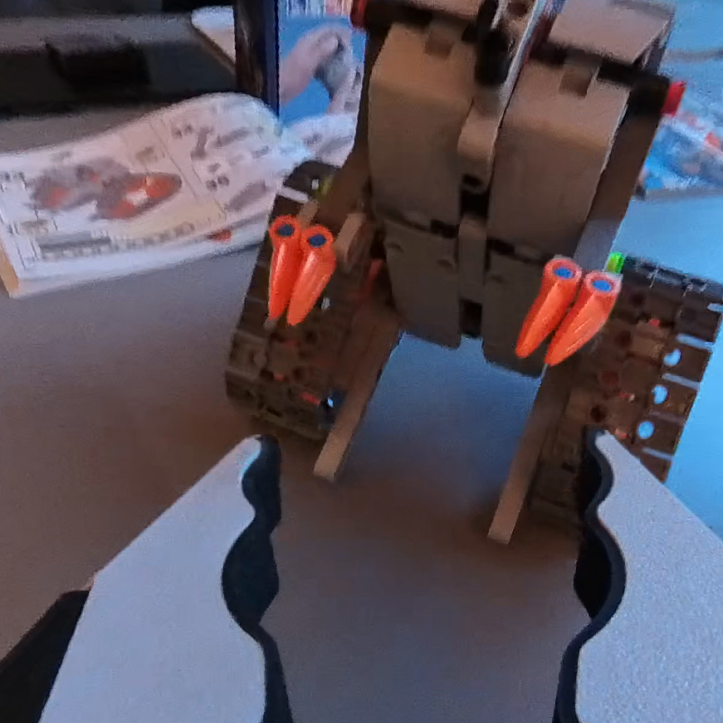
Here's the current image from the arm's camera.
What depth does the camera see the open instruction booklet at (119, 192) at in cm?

Along the camera's viewing axis, the open instruction booklet at (119, 192) is 40.1cm out.

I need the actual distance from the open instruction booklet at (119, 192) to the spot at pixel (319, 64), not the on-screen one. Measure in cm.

The spot at pixel (319, 64) lies at a distance from the open instruction booklet at (119, 192) of about 15.8cm.

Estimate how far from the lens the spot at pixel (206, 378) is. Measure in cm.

The spot at pixel (206, 378) is at a depth of 29.2cm.

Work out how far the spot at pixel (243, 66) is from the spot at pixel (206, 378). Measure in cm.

The real-world distance between the spot at pixel (243, 66) and the spot at pixel (206, 378) is approximately 27.9cm.

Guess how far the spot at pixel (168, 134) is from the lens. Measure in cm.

Looking through the camera, the spot at pixel (168, 134) is about 43.5cm away.

